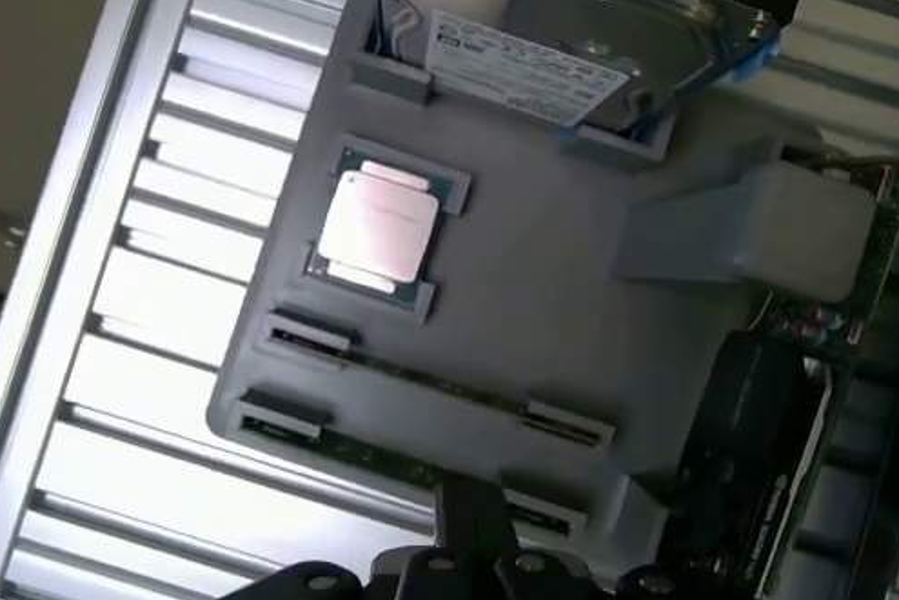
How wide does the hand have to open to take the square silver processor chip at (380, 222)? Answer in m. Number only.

0.041

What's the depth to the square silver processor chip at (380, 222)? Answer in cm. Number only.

29.1

